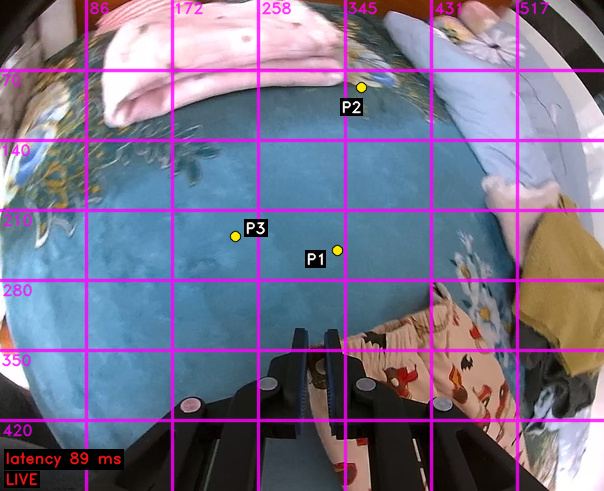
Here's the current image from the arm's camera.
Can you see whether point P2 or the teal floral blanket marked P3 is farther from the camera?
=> point P2
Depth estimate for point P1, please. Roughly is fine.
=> 25 centimetres
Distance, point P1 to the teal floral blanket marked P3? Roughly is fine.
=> 10 centimetres
